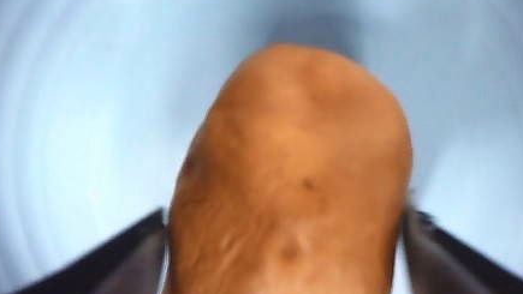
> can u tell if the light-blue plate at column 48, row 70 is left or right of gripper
Should be left.
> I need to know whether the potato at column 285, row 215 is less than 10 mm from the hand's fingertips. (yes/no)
No.
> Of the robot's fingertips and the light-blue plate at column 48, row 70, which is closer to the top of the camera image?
The light-blue plate at column 48, row 70 is nearer the top of the camera image than the robot's fingertips.
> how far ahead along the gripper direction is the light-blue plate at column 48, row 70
Still 1.3 in.
